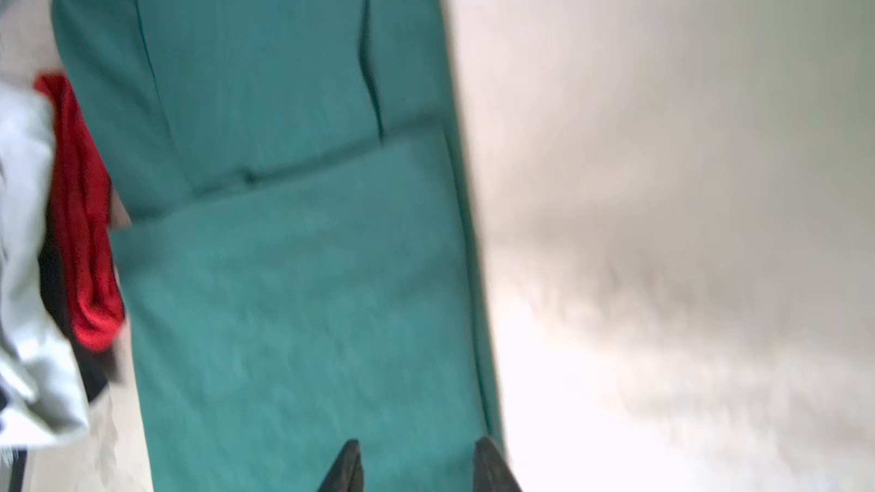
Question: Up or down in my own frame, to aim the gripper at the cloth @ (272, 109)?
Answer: Move the gripper up.

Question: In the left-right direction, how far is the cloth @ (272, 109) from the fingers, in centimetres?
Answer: It comes to 7.1 centimetres to the left.

